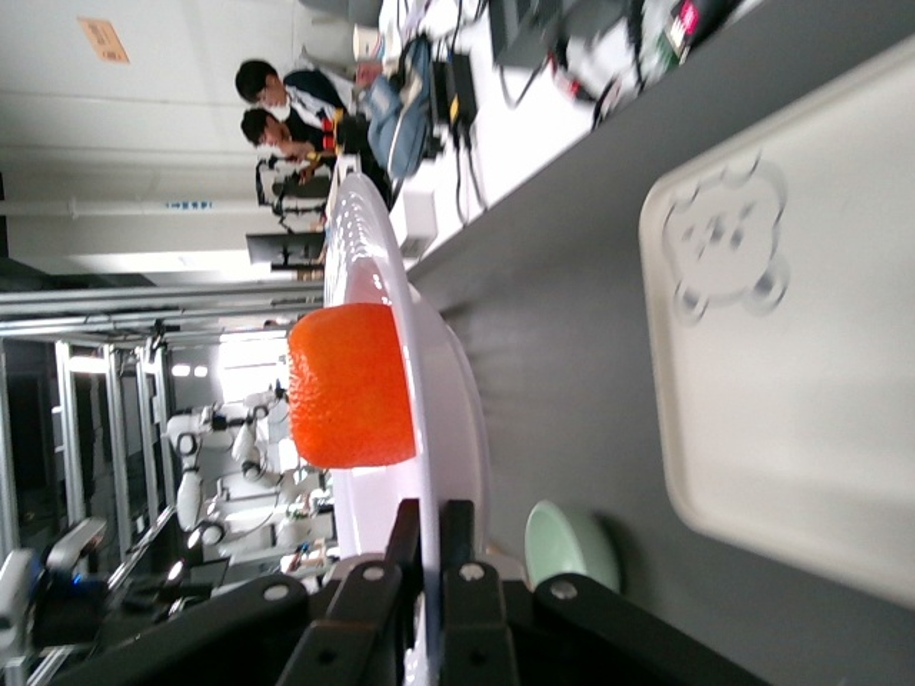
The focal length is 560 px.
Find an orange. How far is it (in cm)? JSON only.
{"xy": [350, 420], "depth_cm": 18.9}
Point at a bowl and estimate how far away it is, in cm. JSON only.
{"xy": [551, 535], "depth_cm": 59.7}
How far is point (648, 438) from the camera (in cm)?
48.6
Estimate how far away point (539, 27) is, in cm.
53.0
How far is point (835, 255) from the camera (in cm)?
30.4
